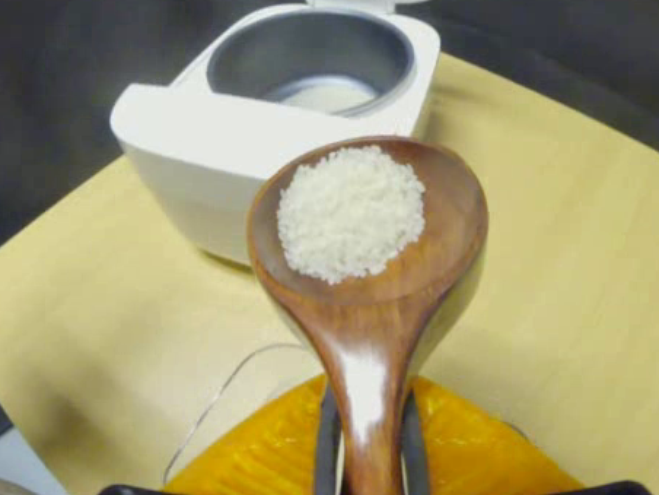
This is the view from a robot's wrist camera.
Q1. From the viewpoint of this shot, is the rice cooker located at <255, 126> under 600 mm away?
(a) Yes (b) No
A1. (a) Yes

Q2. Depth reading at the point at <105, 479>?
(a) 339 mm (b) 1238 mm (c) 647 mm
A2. (a) 339 mm

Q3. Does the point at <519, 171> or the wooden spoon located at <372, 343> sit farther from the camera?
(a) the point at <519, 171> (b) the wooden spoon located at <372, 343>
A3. (a) the point at <519, 171>

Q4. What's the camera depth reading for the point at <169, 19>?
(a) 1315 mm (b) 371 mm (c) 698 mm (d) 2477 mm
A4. (c) 698 mm

